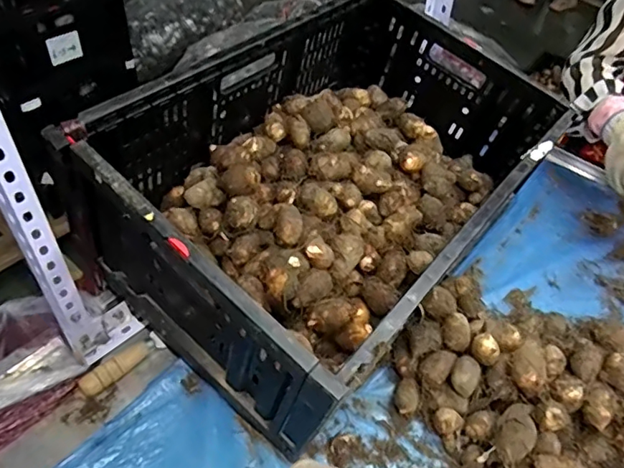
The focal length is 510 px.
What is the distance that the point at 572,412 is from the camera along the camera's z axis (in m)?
0.603

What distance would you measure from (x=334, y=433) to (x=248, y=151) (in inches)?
15.66

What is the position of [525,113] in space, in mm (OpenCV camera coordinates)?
(331, -186, 792)

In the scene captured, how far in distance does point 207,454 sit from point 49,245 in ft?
0.951

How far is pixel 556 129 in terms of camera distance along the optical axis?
0.693 m

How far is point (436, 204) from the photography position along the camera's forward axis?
0.743 meters

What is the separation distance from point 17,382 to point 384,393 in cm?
44.6

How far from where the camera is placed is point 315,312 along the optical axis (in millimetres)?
603

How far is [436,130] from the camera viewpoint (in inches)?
35.79

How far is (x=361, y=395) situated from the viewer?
0.653 metres

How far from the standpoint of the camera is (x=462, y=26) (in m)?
2.064

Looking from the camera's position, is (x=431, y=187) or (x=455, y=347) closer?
(x=455, y=347)

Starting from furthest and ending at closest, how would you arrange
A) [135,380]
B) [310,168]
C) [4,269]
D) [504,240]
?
1. [4,269]
2. [504,240]
3. [310,168]
4. [135,380]

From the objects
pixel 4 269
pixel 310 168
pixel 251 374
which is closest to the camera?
pixel 251 374

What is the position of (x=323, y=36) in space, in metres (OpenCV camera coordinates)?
(0.018, -0.310, 0.804)

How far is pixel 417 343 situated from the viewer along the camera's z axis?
0.647 m

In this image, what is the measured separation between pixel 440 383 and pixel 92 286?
1.565 ft

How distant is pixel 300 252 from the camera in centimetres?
63.8

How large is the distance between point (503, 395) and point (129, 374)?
1.514ft

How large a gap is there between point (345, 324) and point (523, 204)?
0.475 meters

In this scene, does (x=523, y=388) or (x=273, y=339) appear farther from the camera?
(x=523, y=388)

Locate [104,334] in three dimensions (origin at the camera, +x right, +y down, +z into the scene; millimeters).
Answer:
(-273, 133, 672)
